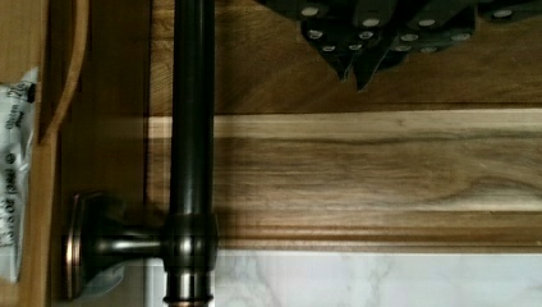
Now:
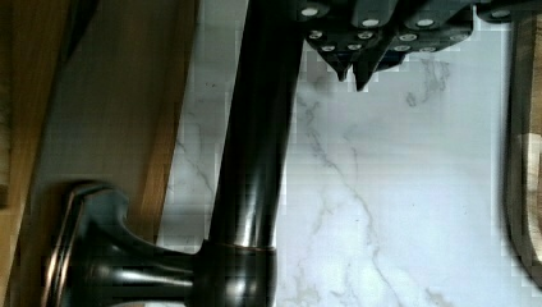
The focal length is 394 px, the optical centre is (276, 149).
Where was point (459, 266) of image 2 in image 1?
hidden
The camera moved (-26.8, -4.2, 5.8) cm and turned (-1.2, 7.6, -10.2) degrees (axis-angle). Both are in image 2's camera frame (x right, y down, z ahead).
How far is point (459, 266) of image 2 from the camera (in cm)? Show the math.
Same point in image 1: hidden, so can't triangulate
Depth by eye ≈ 20.4 cm
